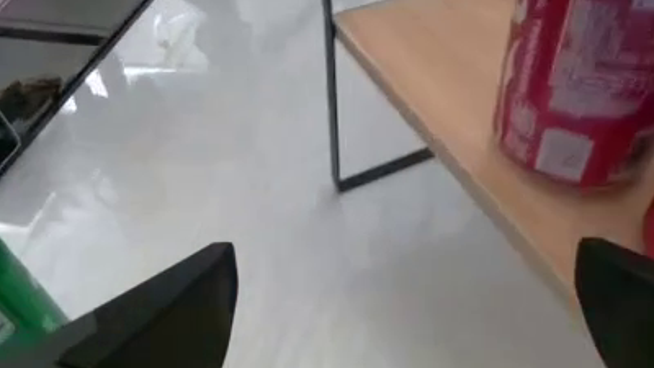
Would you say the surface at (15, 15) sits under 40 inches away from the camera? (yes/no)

No.

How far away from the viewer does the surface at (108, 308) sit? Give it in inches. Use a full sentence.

Along the camera's viewing axis, the surface at (108, 308) is 3.1 inches out.

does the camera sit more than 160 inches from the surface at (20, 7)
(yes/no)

No.

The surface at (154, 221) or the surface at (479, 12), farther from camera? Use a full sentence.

Measured from the camera, the farther of the surface at (154, 221) and the surface at (479, 12) is the surface at (154, 221).

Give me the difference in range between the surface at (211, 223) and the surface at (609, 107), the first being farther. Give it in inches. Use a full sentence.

The depth of the surface at (211, 223) exceeds that of the surface at (609, 107) by 9.0 inches.

